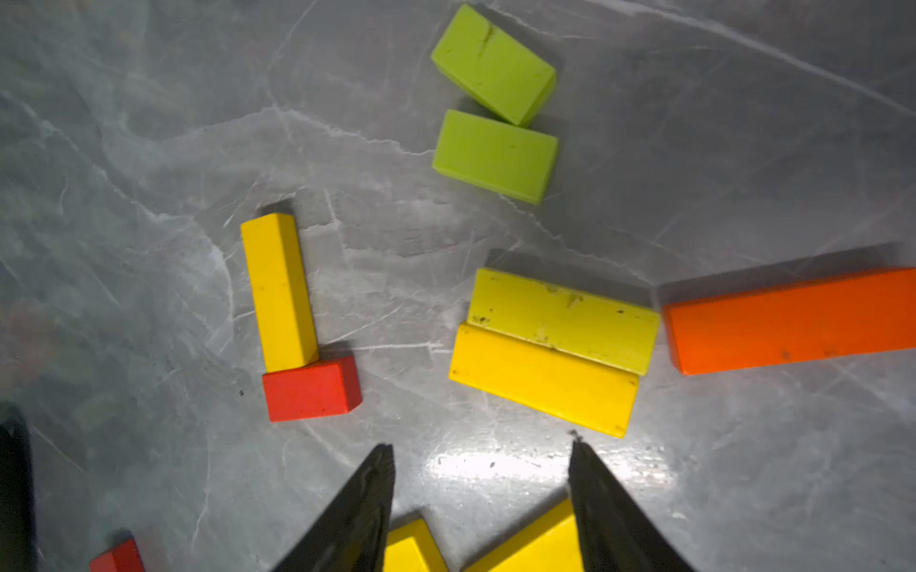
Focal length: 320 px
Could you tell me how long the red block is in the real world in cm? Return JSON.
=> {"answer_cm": 6.3}
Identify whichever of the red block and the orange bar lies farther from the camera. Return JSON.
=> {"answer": "red block"}
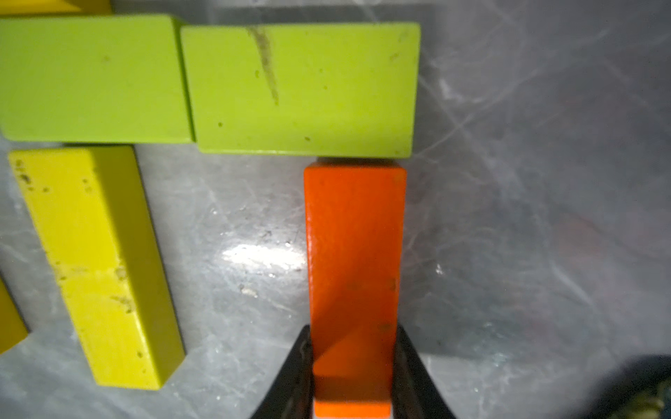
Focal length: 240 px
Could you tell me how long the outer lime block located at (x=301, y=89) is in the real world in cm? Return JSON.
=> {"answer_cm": 6.0}
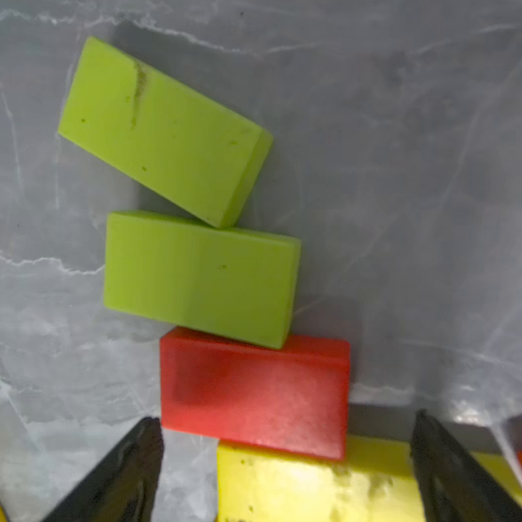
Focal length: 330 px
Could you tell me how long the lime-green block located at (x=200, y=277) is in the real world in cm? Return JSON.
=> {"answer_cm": 6.2}
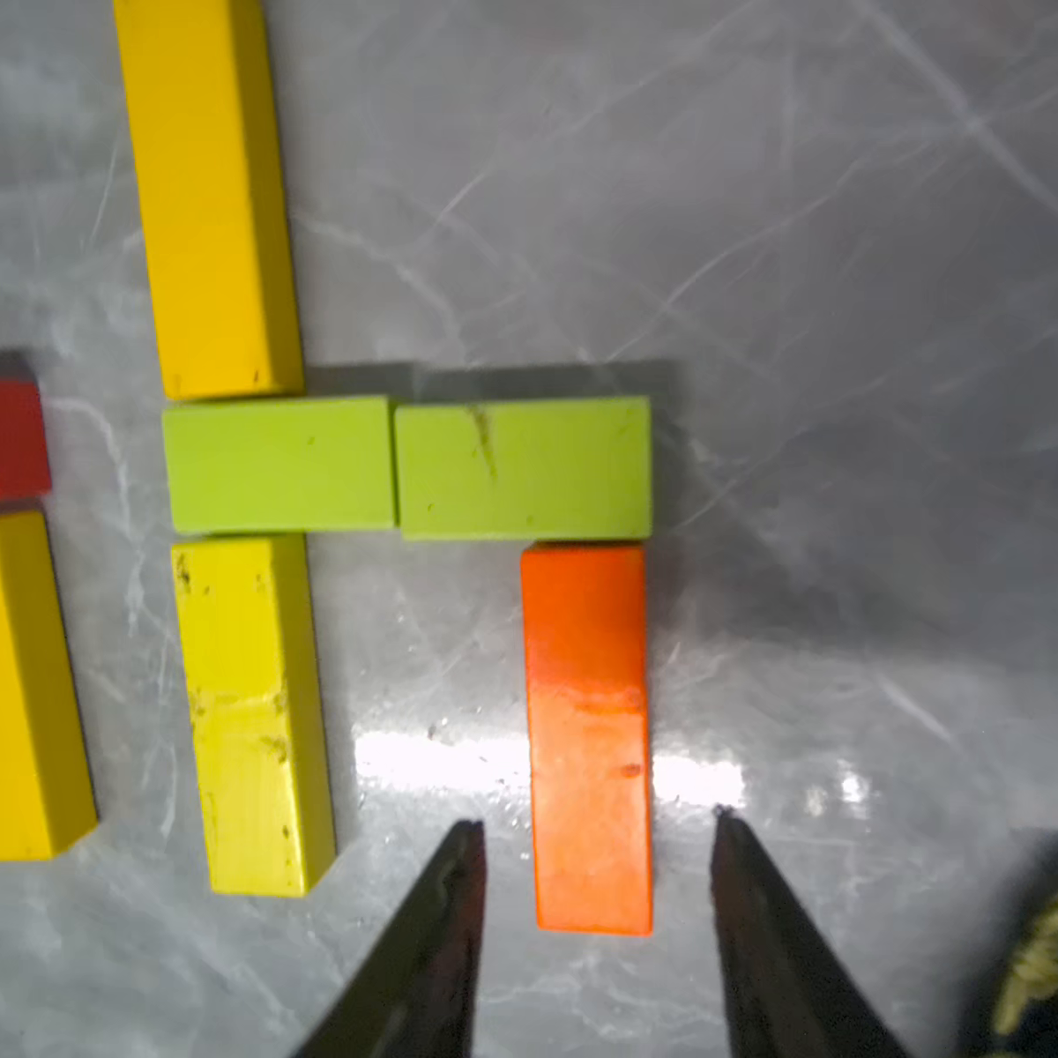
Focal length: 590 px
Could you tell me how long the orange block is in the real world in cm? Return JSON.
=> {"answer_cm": 9.0}
